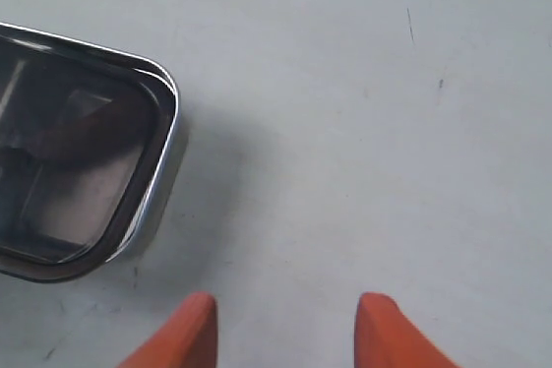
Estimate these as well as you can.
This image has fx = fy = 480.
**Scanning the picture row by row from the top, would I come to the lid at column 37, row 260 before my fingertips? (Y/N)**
Y

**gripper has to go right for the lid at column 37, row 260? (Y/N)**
N

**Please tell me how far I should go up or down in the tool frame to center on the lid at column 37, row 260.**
down 7.4 cm

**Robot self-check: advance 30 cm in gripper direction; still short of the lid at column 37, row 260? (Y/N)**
N

